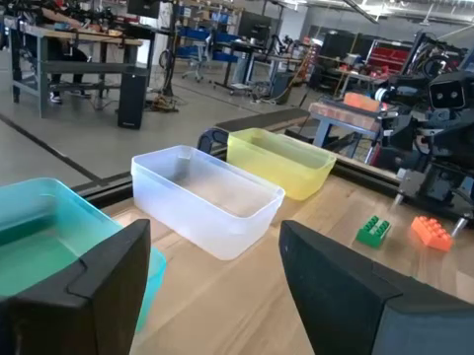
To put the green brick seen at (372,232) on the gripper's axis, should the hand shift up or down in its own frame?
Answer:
down
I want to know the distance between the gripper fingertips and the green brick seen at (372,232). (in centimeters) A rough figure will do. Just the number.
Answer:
44
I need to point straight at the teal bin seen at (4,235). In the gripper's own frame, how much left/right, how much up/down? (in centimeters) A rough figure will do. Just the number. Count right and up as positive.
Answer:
(-20, -11)
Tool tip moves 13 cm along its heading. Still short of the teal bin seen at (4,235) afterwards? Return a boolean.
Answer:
True
